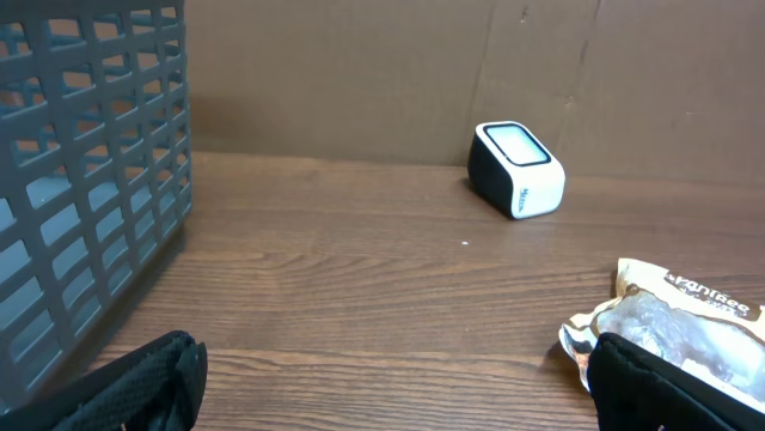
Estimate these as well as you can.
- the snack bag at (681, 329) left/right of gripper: Right
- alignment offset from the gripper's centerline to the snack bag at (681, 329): Right by 0.235m and down by 0.141m
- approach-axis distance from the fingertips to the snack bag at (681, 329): 0.163m
